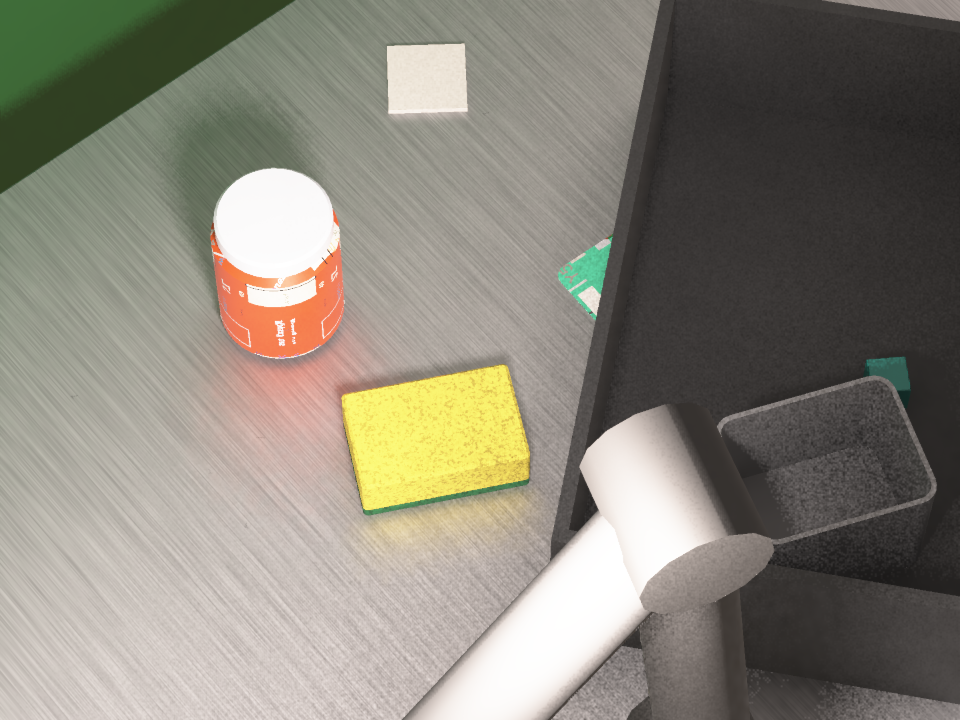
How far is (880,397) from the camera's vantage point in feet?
6.339

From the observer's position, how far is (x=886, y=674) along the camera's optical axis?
1.891m

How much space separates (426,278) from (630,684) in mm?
305

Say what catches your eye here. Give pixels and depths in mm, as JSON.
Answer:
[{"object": "jar", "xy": [277, 263], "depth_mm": 1931}, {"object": "bin", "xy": [836, 478], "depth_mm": 1976}]

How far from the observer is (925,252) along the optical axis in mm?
2060

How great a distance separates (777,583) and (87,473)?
44.1 cm

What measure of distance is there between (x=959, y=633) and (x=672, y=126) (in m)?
0.438

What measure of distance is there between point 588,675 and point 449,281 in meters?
0.626

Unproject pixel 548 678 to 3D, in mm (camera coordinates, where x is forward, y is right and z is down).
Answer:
(1453, 31, 142)

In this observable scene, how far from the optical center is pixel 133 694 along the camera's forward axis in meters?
1.910

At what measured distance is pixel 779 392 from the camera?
6.592ft

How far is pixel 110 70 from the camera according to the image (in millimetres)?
2294

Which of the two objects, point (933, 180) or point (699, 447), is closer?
point (699, 447)

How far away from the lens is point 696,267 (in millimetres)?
2055

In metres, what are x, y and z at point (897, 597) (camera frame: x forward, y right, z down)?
(1.809, 0.232, 0.132)

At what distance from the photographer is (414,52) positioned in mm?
2137

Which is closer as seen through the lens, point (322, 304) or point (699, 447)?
point (699, 447)
